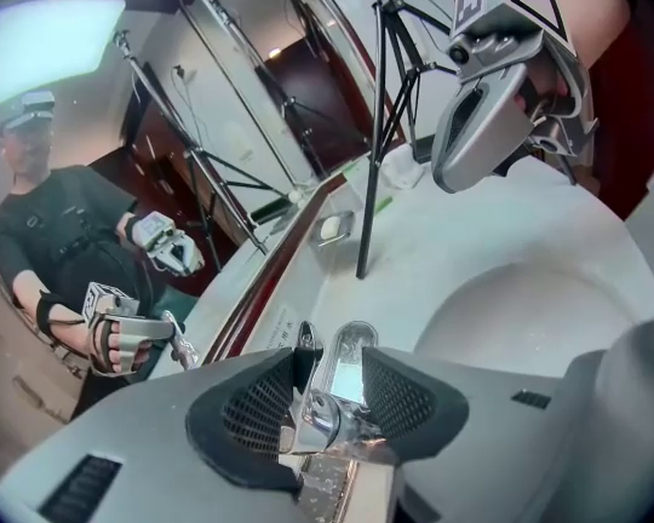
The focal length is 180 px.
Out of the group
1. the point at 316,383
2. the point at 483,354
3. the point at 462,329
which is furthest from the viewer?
the point at 316,383

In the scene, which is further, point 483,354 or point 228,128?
point 228,128

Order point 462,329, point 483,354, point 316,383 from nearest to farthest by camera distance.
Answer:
point 483,354
point 462,329
point 316,383

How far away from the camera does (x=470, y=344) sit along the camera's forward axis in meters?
0.168

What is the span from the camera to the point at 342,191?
46.5 cm

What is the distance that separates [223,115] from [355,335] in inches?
37.70

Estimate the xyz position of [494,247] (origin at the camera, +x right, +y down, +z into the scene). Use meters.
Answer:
(0.271, -0.021, 0.233)

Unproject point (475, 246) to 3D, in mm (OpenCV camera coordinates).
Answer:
(248, -24, 255)

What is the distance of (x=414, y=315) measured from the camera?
0.232 metres

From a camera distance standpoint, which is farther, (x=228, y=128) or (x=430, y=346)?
(x=228, y=128)

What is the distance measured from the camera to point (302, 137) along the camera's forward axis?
0.624 m

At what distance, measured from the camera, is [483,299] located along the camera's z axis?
19.4cm

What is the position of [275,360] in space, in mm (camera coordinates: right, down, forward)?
(-29, 56, 94)

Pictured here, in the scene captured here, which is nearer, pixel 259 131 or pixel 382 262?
pixel 382 262

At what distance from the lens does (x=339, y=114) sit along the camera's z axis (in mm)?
577

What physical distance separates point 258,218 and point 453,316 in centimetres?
97.8

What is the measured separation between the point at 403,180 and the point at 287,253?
1.452ft

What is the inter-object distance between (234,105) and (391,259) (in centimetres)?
86.7

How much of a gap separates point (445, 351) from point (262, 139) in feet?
2.924

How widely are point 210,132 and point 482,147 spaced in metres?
0.992

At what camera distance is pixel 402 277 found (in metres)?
0.288

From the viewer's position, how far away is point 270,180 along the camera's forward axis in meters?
0.768

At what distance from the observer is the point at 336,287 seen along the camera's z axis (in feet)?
1.136
